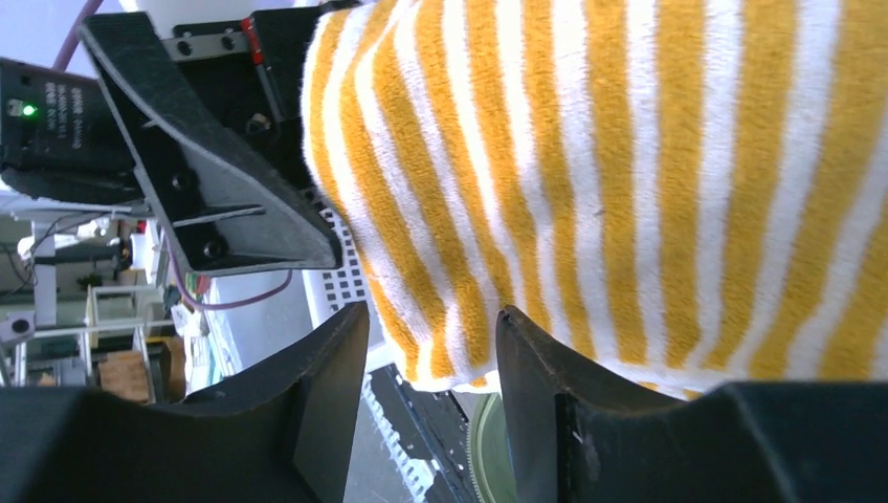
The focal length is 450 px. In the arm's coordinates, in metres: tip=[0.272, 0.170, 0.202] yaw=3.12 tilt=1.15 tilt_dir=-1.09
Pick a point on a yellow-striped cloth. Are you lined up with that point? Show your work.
Yellow-striped cloth: at (599, 162)
Where the gripper would land if it went straight down: (464, 309)
Error right in the image ≈ 0.052 m
Error up in the image ≈ 0.042 m
Image right, in the arm's axes = (cos(yaw), sin(yaw)) = (cos(3.12), sin(3.12)) = (-1.000, 0.022)
Image up, in the arm's axes = (-sin(yaw), cos(yaw)) = (-0.022, -1.000)
Move = error right × image right + error up × image up = 0.052 × (-1.000, 0.022) + 0.042 × (-0.022, -1.000) = (-0.053, -0.041) m
Target = tip + move = (0.272, 0.170) + (-0.053, -0.041) = (0.219, 0.129) m
Length of the move = √((-0.053)² + (-0.041)²) = 0.067 m
Lined up (within 0.02 m)? 0.067 ≥ 0.02, so no
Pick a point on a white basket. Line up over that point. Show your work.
White basket: at (337, 288)
Where the gripper would land if it went straight down: (464, 309)
Error right in the image ≈ -0.262 m
Error up in the image ≈ 0.002 m
Image right, in the arm's axes = (cos(yaw), sin(yaw)) = (cos(3.12), sin(3.12)) = (-1.000, 0.022)
Image up, in the arm's axes = (-sin(yaw), cos(yaw)) = (-0.022, -1.000)
Move = error right × image right + error up × image up = -0.262 × (-1.000, 0.022) + 0.002 × (-0.022, -1.000) = (0.262, -0.008) m
Target = tip + move = (0.272, 0.170) + (0.262, -0.008) = (0.534, 0.162) m
Length of the move = √(0.262² + (-0.008)²) = 0.262 m
Already lined up (within 0.02 m)? 0.262 ≥ 0.02, so no
